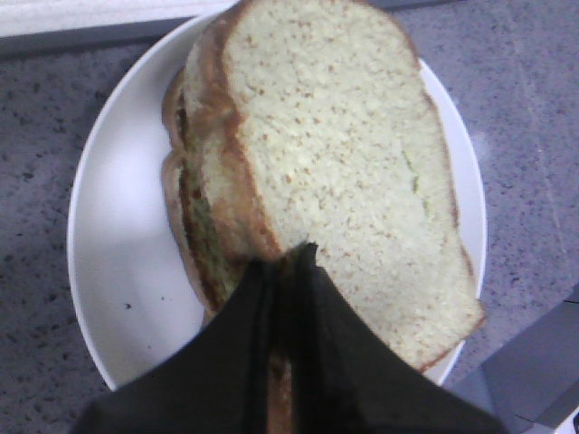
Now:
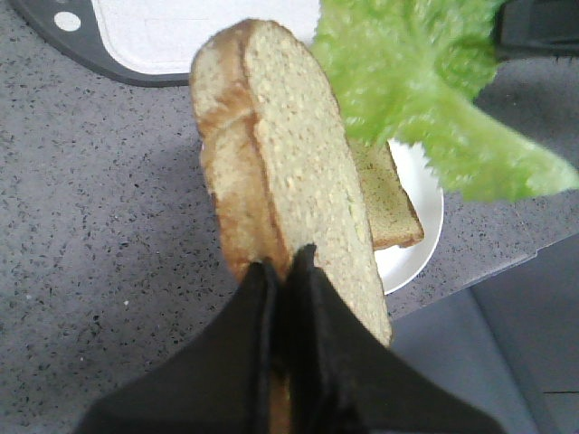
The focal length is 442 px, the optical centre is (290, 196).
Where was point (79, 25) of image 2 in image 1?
out of view
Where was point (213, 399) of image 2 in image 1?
on the gripper
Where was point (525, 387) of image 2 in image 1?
hidden
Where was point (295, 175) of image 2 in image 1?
moved
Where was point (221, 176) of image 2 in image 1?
moved
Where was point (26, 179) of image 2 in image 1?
out of view
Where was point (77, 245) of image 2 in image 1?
out of view
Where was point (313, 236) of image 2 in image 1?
moved
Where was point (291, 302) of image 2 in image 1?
on the gripper
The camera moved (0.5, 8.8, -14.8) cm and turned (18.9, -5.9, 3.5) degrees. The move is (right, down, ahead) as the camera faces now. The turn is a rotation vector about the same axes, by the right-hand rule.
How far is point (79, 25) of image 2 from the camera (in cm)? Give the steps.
Same point in image 1: out of view, so can't triangulate
Depth ≈ 29.3 cm
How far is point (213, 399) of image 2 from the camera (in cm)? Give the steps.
Same point in image 1: it moves with the camera, so can't triangulate
Depth ≈ 5.9 cm
